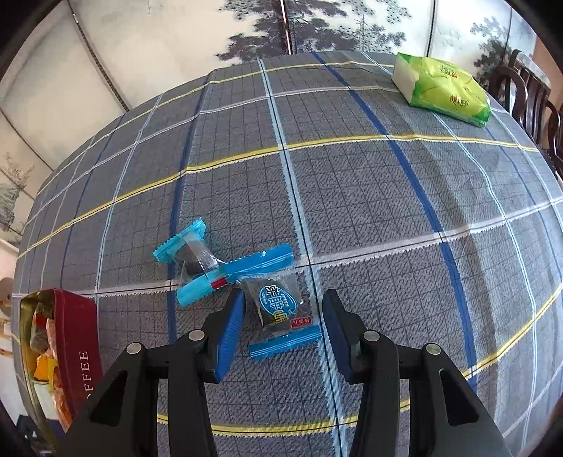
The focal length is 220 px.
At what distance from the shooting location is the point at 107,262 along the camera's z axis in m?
0.17

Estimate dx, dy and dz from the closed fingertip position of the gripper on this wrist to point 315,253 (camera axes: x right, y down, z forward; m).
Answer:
(0.021, -0.027, 0.013)

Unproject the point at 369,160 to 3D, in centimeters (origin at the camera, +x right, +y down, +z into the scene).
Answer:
(7.5, -6.8, 16.8)

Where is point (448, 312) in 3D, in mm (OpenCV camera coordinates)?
(114, 51, 110)

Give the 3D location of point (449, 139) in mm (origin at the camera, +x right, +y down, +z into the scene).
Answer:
(190, -113, 172)

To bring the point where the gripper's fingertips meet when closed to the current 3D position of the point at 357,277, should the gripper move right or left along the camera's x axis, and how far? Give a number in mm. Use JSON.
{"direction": "right", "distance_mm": 47}

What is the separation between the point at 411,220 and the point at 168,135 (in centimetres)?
28.7

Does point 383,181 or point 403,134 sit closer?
point 383,181

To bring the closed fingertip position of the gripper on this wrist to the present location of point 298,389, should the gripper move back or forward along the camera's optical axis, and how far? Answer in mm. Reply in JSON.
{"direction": "back", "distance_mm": 22}

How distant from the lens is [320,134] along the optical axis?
189 millimetres

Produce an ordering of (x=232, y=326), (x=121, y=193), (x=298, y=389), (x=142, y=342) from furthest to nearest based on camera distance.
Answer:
(x=121, y=193), (x=142, y=342), (x=298, y=389), (x=232, y=326)

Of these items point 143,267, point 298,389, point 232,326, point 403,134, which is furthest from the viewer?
point 403,134

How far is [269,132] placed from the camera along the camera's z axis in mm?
199

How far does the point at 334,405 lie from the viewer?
100mm

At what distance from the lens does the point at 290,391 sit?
108 mm

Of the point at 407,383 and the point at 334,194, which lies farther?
the point at 334,194

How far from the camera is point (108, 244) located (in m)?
0.17

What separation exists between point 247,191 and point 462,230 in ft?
0.60

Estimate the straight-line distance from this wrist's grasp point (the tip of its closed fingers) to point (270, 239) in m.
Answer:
0.04

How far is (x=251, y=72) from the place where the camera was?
0.28 meters

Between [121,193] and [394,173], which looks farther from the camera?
[121,193]

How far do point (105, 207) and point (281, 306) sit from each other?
0.805 ft

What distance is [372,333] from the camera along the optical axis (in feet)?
0.24

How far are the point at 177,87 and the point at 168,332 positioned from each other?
431 mm

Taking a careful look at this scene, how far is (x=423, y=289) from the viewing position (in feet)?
0.40

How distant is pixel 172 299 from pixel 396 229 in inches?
6.74

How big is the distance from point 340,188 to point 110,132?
45.5cm
